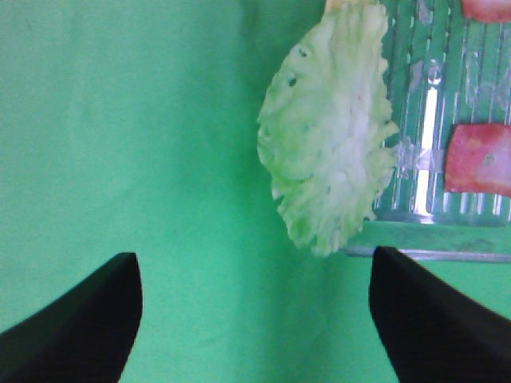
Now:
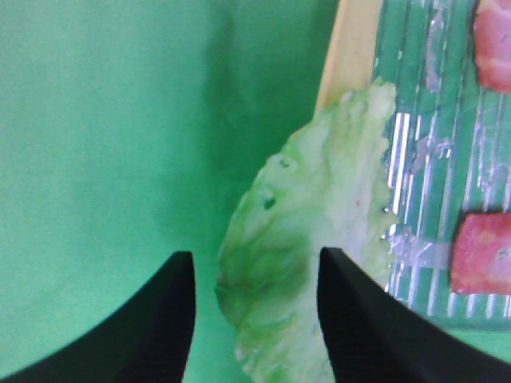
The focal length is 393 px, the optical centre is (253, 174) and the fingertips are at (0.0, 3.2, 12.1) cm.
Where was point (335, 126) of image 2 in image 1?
[338, 28]
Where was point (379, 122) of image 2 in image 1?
[374, 34]
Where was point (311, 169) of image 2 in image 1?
[322, 60]
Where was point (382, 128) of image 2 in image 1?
[377, 42]
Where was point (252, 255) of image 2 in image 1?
[282, 121]
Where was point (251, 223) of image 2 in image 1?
[280, 95]
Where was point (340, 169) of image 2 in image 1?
[343, 65]
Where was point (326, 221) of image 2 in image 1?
[334, 105]
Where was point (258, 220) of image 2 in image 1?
[285, 93]
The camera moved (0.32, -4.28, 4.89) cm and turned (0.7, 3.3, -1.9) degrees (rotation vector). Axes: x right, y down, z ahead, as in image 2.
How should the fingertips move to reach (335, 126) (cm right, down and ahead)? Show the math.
Match in image 1: (338, 28)
Lens distortion: small
With the camera's turn undone = (338, 28) rotated by (-0.7, -3.3, 1.9) degrees = (319, 37)
Shift in y = 37 − 126 = -89 px
Pixels from centre = 37 − 174 = -137 px
Depth = (focal length × move down − pixels from centre × move ahead) / shift = (393 × (-4.28) − (-137) × 4.89) / (-89) = (-1682.04 − (-669.93)) / (-89) = -1012.11 / (-89) = 11.4 cm
Right of the camera = (x − centre x) × depth / focal length = (335 − 253) × 11.4 / 393 = 2.4 cm
Down from the camera = (y − centre y) × depth / focal length = (126 − 174) × 11.4 / 393 = -1.4 cm
Offset = (right, down, depth) − fingertips = (2.4, -1.4, 11.4) − (0.0, 3.2, 12.1) = (2.4, -4.6, -0.7) cm
Between the fingers? no
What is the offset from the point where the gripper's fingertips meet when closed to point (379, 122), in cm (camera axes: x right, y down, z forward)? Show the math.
Match in image 1: (374, 34)
Lens distortion: small
With the camera's turn undone = (374, 34) rotated by (-0.7, -3.3, 1.9) degrees = (354, 45)
Shift in y = 45 − 122 = -77 px
Pixels from centre = 45 − 174 = -129 px
Depth = (focal length × move down − pixels from centre × move ahead) / shift = (393 × (-4.28) − (-129) × 4.89) / (-77) = (-1682.04 − (-630.81)) / (-77) = -1051.23 / (-77) = 13.7 cm
Right of the camera = (x − centre x) × depth / focal length = (379 − 253) × 13.7 / 393 = 4.4 cm
Down from the camera = (y − centre y) × depth / focal length = (122 − 174) × 13.7 / 393 = -1.8 cm
Offset = (right, down, depth) − fingertips = (4.4, -1.8, 13.7) − (0.0, 3.2, 12.1) = (4.4, -5.0, 1.6) cm
Between the fingers? no
